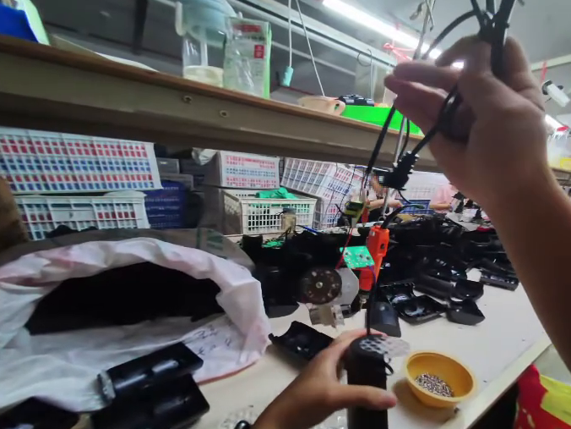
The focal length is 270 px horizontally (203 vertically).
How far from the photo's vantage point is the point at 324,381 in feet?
0.737

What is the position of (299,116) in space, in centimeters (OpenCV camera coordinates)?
(2.3, -17.9, 39.0)

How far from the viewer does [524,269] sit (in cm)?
15.9

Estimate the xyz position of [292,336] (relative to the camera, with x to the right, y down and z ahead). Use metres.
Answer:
(0.015, 0.326, 0.522)

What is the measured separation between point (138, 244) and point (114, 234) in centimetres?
34.5

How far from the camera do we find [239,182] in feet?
9.067

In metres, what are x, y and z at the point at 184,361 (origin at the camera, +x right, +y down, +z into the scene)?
(-0.167, 0.328, 0.466)

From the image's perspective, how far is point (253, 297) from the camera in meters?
0.475

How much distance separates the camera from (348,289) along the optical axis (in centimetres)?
24.0

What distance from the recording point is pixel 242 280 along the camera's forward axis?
467 millimetres

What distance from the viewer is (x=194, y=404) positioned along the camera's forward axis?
1.200 feet

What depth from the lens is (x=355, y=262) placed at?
10.33 inches

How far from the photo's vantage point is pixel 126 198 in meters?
1.738

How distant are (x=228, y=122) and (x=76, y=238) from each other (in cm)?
49.7
